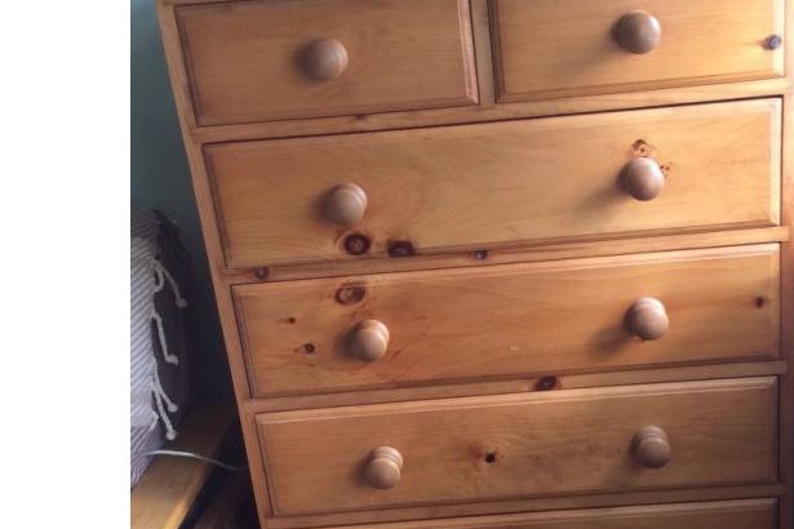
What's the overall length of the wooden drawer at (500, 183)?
76.7 centimeters

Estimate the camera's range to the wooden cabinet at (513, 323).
197.2 centimeters

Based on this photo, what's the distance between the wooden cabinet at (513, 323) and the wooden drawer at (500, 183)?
20.3 centimeters

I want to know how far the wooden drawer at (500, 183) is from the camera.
191.1 centimeters

